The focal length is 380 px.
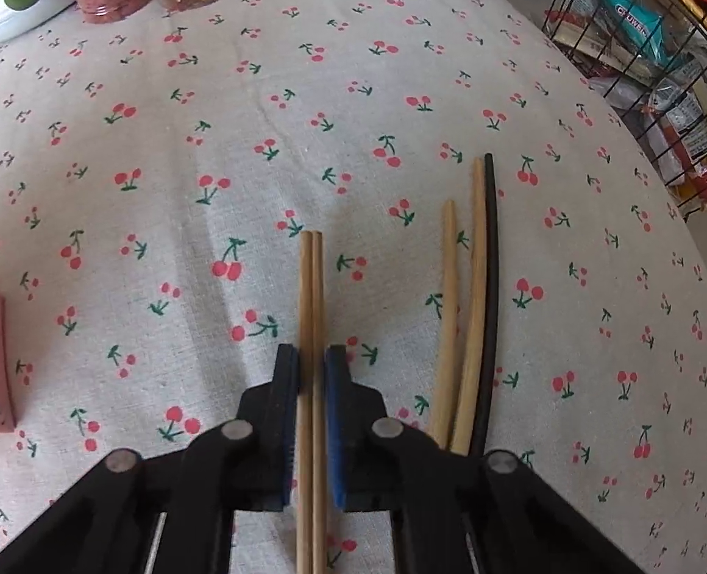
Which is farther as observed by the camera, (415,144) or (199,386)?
(415,144)

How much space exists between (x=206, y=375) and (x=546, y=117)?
0.224 m

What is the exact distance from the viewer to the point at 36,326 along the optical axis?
4.62 inches

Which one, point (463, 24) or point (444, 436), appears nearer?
point (444, 436)

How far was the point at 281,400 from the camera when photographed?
0.090m

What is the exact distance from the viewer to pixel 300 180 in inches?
6.03

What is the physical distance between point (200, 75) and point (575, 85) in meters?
0.245

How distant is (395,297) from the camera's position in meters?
0.144

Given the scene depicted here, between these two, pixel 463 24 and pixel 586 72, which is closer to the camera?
pixel 463 24

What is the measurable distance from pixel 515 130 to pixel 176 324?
192 mm

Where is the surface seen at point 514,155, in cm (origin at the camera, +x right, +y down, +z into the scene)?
(8.5, -6.6, 17.4)

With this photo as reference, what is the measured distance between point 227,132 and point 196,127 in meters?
0.016

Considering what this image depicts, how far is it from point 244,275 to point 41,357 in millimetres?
97

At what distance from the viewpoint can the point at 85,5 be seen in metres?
0.150

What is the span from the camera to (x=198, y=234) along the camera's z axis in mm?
140

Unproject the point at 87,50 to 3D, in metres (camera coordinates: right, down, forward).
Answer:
(-0.167, -0.152, 0.159)

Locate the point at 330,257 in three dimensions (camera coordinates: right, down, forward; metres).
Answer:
(-0.009, -0.011, 0.145)

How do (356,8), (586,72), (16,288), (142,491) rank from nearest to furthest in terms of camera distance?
(142,491)
(16,288)
(356,8)
(586,72)

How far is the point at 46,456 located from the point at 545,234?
24.3cm

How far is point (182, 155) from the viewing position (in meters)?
0.149

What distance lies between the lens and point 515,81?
19.4 centimetres

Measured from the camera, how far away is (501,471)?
0.220 ft

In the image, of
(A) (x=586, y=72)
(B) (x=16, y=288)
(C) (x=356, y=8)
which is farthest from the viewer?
(A) (x=586, y=72)
